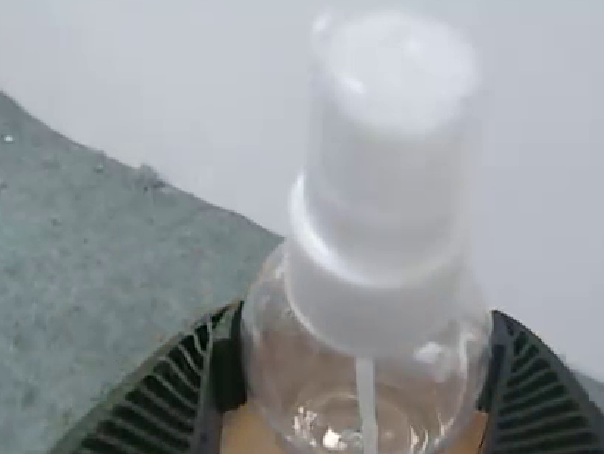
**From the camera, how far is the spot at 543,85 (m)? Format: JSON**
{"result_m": 0.470}

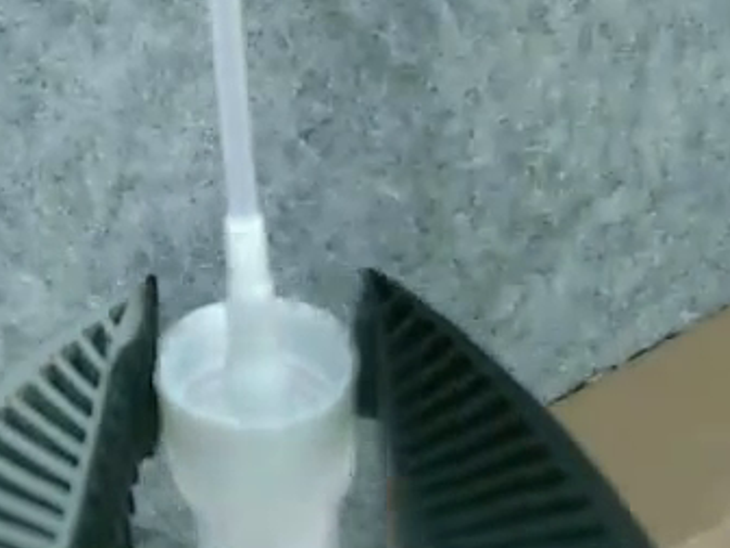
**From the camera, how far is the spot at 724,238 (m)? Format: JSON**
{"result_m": 0.257}

